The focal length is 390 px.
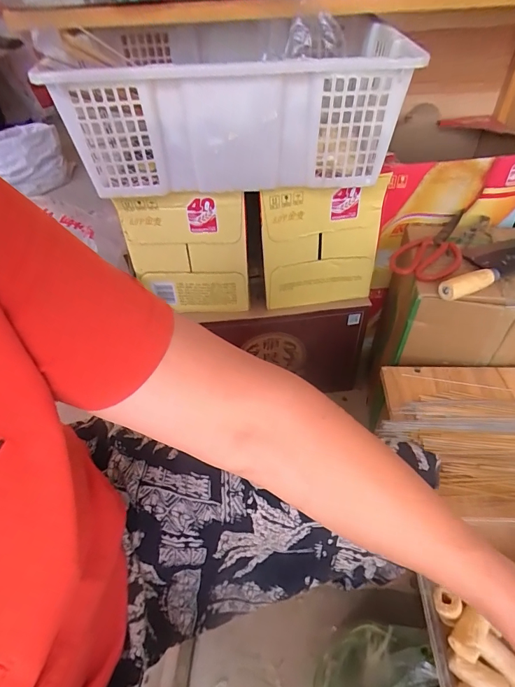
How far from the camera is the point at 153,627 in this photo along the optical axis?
0.383m

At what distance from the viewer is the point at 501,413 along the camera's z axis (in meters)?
0.583

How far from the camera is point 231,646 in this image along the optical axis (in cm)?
64.5

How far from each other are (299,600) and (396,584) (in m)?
0.171

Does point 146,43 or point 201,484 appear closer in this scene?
point 201,484

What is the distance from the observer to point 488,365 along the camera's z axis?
0.671m

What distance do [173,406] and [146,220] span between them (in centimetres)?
48.6

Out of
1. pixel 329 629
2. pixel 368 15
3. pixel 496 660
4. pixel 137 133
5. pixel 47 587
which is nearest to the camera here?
pixel 47 587

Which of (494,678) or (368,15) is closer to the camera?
(494,678)

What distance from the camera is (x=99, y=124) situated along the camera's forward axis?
0.498 meters

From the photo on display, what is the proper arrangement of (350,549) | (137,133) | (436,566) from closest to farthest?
1. (436,566)
2. (350,549)
3. (137,133)

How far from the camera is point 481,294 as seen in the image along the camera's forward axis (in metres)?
0.597

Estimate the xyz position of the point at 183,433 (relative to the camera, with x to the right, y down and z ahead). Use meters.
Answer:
(-0.048, 0.058, 0.253)

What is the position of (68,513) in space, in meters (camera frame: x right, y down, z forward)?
(-0.108, 0.097, 0.223)

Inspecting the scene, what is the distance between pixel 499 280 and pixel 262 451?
1.734 feet

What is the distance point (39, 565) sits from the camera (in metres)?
0.214

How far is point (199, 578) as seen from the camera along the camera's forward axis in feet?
1.289

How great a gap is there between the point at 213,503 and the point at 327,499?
0.124m

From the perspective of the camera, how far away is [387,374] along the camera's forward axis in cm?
66.4

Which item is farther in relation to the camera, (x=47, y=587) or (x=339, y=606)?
(x=339, y=606)

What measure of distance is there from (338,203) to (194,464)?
18.93 inches

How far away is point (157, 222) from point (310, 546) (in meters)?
0.526

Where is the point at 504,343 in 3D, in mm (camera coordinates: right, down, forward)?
(414, 1, 656)
